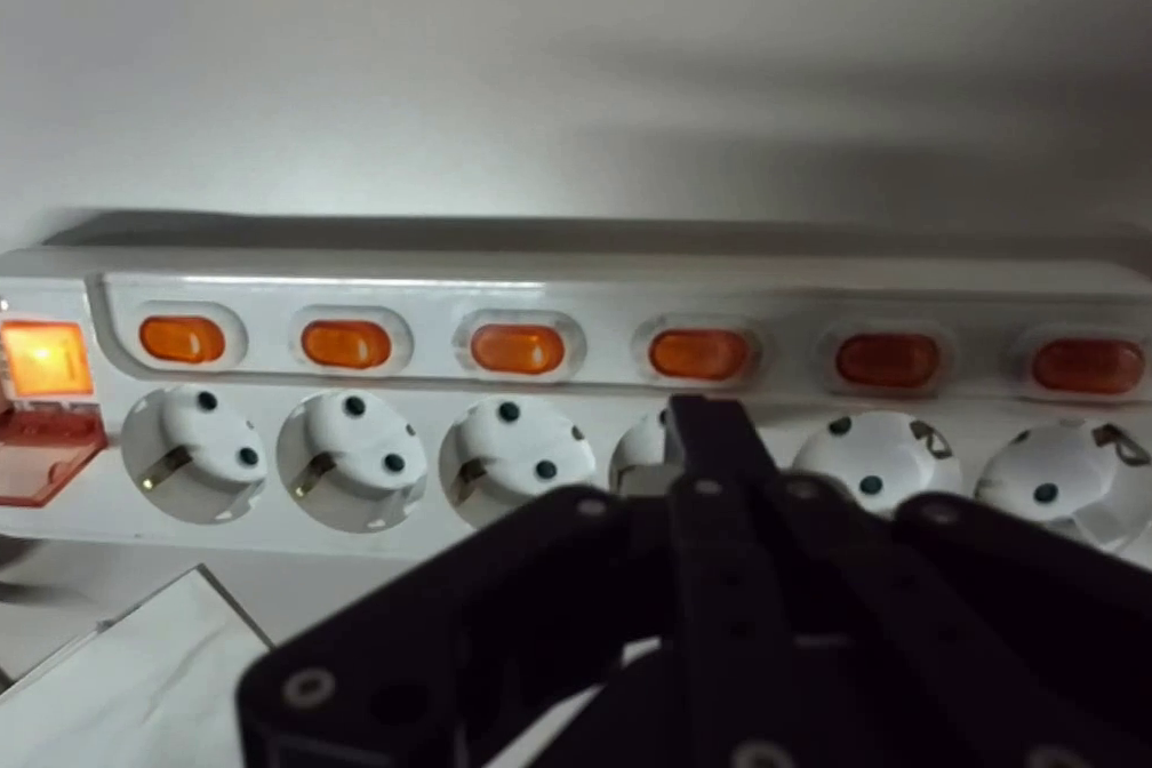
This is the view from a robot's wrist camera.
What's the actual width across the main switch located at (47, 359)? Measure in m. Leave out the unit. 0.021
